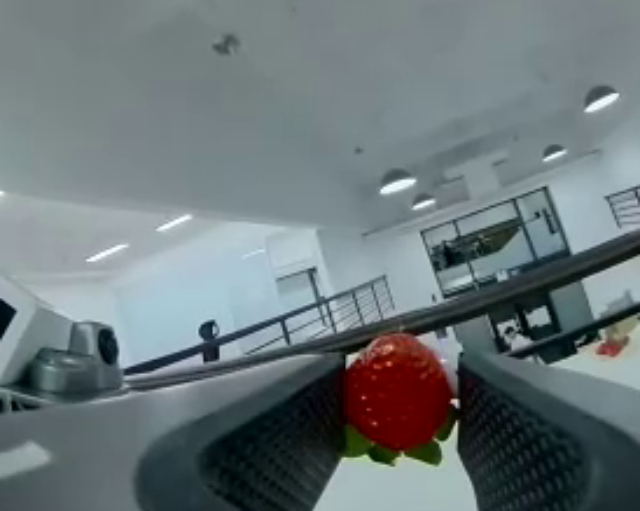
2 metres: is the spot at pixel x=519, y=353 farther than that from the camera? no
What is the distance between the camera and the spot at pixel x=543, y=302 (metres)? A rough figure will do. That's 7.34 metres.
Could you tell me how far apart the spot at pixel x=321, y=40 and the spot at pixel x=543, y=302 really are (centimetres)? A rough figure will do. 757 centimetres or so.
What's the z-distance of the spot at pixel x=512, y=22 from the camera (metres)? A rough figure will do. Roughly 3.03 metres from the viewpoint.
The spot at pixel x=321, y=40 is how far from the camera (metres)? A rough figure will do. 3.01 metres, roughly.
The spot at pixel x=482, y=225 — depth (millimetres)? The depth is 7568 millimetres.
